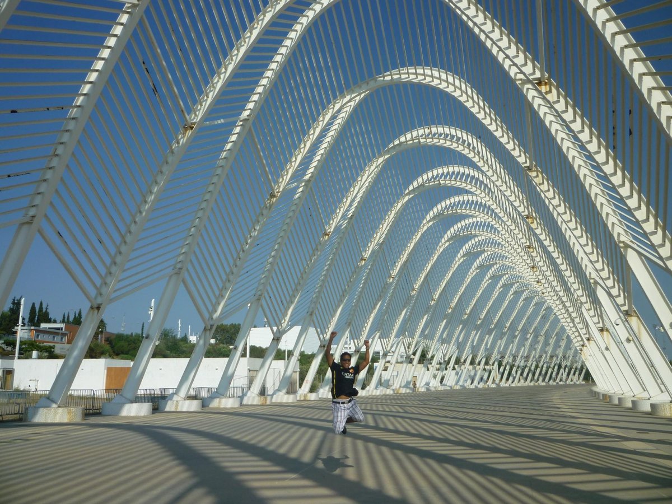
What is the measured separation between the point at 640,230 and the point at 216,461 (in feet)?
31.8

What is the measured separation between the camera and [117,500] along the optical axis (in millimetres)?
5129

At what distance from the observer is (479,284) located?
182ft

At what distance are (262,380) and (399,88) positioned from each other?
489 inches

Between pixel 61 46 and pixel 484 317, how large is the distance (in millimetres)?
56842

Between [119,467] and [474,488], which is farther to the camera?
[119,467]

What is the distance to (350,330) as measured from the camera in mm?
35812

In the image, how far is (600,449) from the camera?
8.55 meters

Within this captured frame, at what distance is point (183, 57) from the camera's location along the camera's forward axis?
15.0 metres

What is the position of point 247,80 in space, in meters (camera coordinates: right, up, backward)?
(-2.39, 4.64, -17.34)

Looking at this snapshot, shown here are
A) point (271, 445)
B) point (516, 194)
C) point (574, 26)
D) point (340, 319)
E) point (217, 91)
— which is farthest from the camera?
point (340, 319)

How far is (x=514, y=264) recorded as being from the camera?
4881 cm

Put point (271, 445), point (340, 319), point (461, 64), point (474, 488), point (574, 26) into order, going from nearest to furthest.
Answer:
1. point (474, 488)
2. point (271, 445)
3. point (574, 26)
4. point (461, 64)
5. point (340, 319)

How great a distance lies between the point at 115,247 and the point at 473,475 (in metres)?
10.8

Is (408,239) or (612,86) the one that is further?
(408,239)

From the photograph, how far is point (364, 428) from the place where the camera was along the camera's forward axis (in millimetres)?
12352

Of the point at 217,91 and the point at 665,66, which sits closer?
the point at 665,66

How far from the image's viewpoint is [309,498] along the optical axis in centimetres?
518

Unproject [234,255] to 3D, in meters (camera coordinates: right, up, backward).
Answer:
(-3.36, -0.10, -21.19)

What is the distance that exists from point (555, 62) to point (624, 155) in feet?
8.02

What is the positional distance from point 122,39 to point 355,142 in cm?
1600

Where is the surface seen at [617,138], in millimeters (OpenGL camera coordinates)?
(5002, 2026, -11375)

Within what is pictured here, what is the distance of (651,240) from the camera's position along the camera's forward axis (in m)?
11.5
